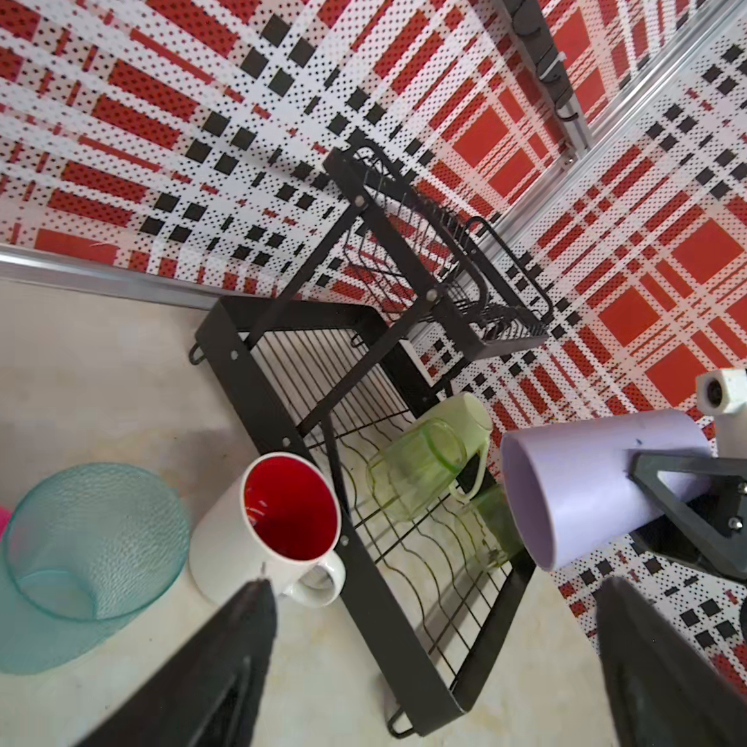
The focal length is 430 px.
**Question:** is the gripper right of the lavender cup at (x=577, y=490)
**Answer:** No.

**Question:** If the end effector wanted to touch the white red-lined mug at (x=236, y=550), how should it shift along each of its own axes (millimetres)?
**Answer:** 134 left, then 154 down, then 144 forward

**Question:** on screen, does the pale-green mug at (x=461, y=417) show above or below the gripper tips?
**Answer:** Above.

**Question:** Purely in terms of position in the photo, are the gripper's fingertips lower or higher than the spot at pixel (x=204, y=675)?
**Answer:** Higher.

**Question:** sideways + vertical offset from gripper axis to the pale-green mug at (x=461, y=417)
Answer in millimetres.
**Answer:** 35 right, then 216 down

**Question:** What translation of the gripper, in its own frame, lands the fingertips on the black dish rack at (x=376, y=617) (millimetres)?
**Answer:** 46 left, then 250 down, then 164 forward

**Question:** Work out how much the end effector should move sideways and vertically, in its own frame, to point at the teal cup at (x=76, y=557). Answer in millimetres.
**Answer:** 220 left, then 135 down

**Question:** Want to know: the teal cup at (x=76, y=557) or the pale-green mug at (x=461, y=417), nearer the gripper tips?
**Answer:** teal cup

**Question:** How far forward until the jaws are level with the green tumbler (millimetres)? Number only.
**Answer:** 297

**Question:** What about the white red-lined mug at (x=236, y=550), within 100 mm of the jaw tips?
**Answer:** No.

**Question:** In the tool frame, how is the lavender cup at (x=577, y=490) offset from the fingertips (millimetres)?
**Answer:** 88 right, then 100 down, then 140 forward

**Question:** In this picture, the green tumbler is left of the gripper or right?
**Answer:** left

